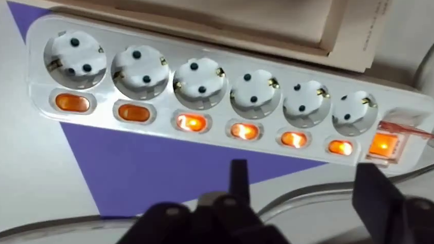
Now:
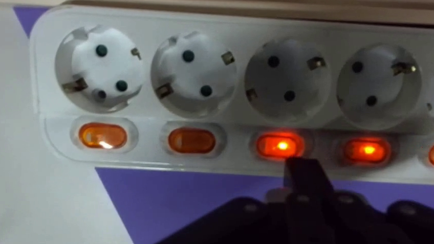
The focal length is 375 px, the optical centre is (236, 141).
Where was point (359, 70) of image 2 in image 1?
[248, 79]
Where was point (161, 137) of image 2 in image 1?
[113, 108]
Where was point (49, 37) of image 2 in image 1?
[41, 34]
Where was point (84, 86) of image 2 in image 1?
[59, 65]
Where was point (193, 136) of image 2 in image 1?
[135, 110]
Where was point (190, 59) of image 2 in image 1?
[138, 56]
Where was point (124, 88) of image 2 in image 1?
[88, 70]
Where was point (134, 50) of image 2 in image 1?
[100, 49]
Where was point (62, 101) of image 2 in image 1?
[46, 76]
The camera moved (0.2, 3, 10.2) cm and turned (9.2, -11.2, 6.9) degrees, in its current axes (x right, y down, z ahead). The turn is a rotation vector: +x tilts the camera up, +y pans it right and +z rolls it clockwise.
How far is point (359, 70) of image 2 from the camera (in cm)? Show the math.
Match in image 1: (248, 79)
Lens distortion: small
Corrected for the turn = (248, 79) rotated by (-9.2, 11.2, -6.9) degrees = (318, 134)
Parallax in y = 134 - 70 = 64 px
Pixels from centre = 134 - 141 = -7 px
Depth = (focal length * move down - pixels from centre * move ahead) / parallax = (375 * 3 - (-7) * 10.2) / 64 = (1125 - (-71.4)) / 64 = 1196.4 / 64 = 18.7 cm
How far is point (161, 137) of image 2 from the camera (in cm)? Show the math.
Match in image 1: (113, 108)
Lens distortion: small
Corrected for the turn = (113, 108) rotated by (-9.2, 11.2, -6.9) degrees = (191, 179)
Parallax in y = 179 - 137 = 42 px
Pixels from centre = 179 - 141 = 38 px
Depth = (focal length * move down - pixels from centre * move ahead) / parallax = (375 * 3 - 38 * 10.2) / 42 = (1125 - 387.6) / 42 = 737.4 / 42 = 17.6 cm
